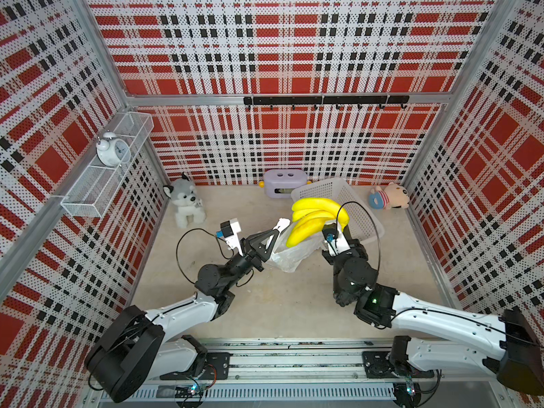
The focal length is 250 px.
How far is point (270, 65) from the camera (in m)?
0.837
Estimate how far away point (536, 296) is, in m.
0.645
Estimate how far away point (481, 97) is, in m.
0.811
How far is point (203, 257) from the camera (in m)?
0.987
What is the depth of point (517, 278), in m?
0.695
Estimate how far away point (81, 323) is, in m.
0.712
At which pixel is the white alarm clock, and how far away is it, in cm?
(113, 151), 70.7 cm
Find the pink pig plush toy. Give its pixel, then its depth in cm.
(394, 196), 110.5 cm
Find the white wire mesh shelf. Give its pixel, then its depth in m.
(92, 191), 0.707 m
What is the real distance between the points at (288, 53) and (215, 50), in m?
0.235
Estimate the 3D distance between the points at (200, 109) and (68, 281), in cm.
70.4
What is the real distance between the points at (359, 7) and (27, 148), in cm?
93.6
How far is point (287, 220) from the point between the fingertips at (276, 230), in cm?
3.9
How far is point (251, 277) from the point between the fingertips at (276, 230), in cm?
15.1
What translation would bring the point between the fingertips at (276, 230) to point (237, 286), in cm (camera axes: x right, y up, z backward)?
-11.1, -15.8, -4.1
